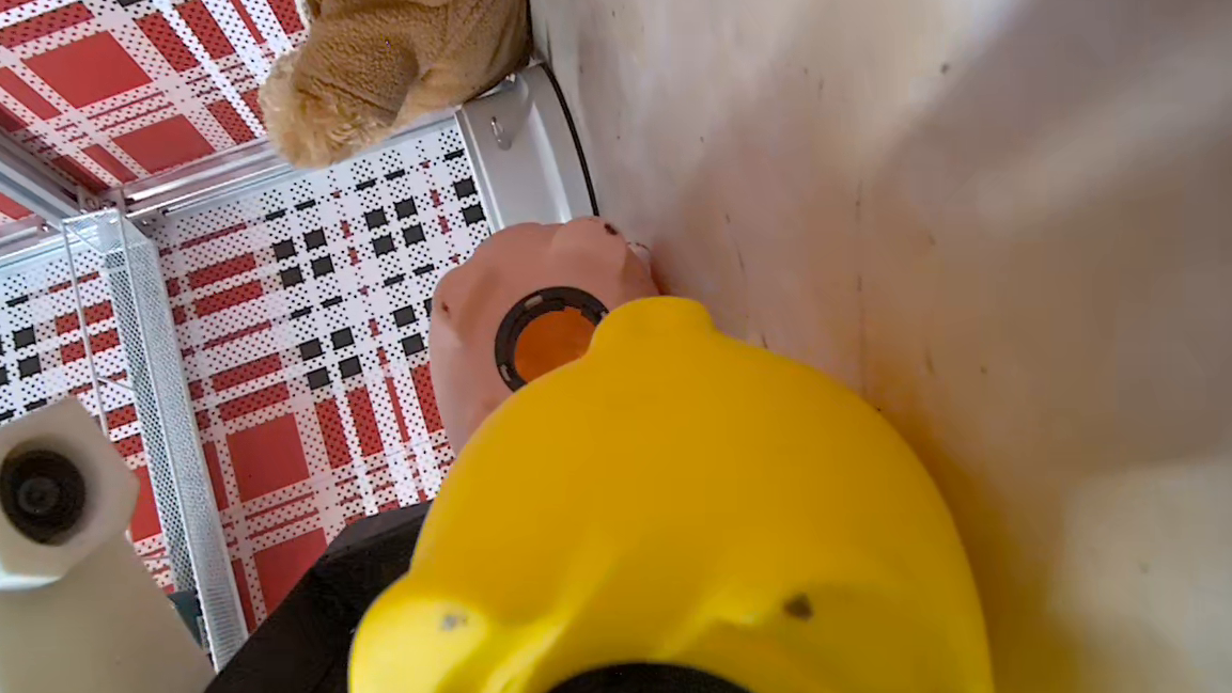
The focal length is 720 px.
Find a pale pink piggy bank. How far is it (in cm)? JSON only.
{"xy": [521, 302], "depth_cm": 26.1}
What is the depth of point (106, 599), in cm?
17.1
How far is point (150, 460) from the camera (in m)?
0.710
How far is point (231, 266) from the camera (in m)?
0.786
